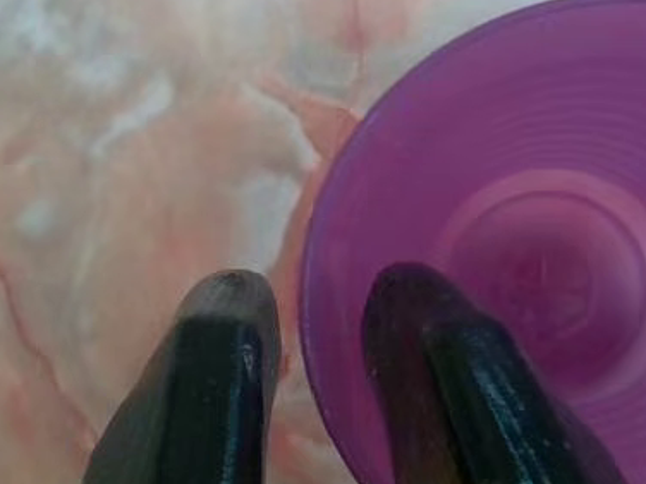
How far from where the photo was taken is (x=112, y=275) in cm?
18.4

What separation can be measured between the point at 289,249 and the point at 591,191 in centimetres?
7.2

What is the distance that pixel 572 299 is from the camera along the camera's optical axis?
0.158m

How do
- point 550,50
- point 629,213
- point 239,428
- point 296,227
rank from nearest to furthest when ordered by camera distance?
point 239,428 < point 550,50 < point 629,213 < point 296,227

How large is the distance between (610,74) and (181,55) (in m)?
0.118

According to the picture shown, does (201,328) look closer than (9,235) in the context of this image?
Yes

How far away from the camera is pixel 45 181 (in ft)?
0.635

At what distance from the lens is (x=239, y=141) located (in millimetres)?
186

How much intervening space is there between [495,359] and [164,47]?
0.513ft

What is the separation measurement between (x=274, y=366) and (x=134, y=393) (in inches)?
0.67

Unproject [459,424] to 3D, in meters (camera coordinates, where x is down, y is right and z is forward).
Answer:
(0.017, 0.013, 0.066)

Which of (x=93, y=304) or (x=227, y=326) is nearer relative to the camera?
(x=227, y=326)

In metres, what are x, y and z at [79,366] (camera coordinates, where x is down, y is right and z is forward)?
(0.034, -0.065, 0.180)

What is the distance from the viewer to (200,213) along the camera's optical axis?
183 mm

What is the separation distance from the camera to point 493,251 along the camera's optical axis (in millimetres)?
157

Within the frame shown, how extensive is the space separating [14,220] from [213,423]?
0.154m

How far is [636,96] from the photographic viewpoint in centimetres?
12.9

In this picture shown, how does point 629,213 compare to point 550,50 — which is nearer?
point 550,50

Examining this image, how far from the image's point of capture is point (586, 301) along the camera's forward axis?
15.7cm

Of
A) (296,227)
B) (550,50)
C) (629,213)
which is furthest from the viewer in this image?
(296,227)

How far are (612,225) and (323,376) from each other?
0.246ft

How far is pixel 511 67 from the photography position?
12.1cm

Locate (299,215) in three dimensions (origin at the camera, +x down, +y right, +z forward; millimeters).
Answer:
(-7, -6, 179)
